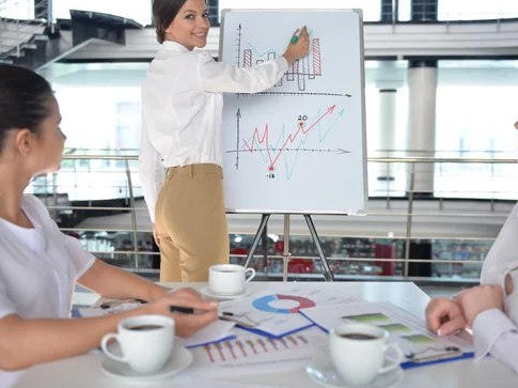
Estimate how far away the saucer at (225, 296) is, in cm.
91.0
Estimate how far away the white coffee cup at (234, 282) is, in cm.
91.6
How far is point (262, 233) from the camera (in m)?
1.764
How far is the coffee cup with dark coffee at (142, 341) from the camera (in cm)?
58.3
